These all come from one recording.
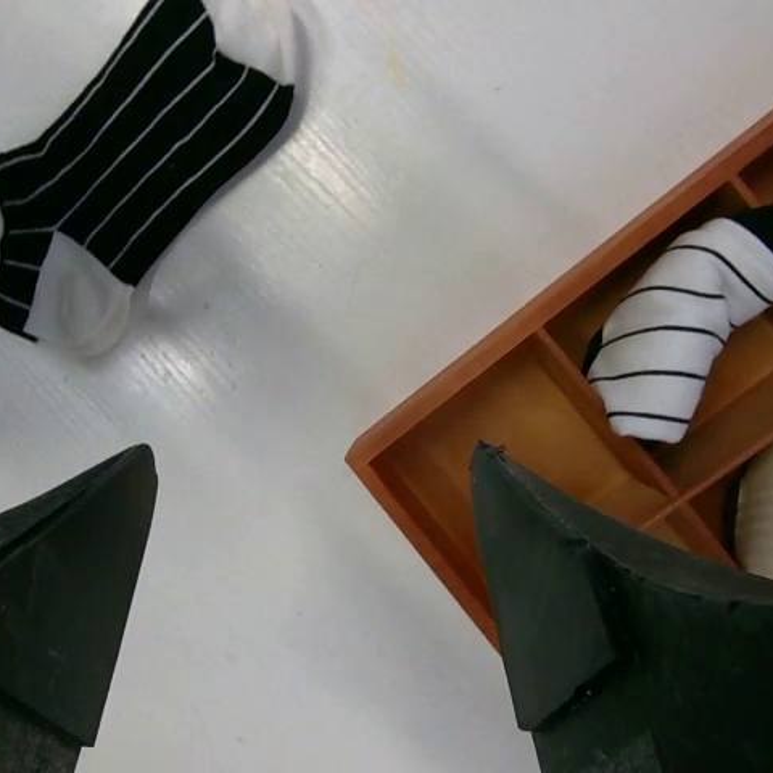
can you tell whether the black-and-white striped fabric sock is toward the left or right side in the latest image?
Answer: Right.
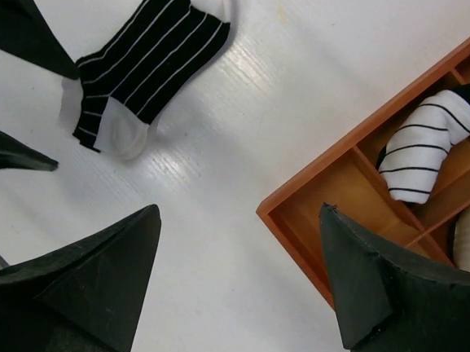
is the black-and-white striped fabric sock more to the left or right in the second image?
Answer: Right.
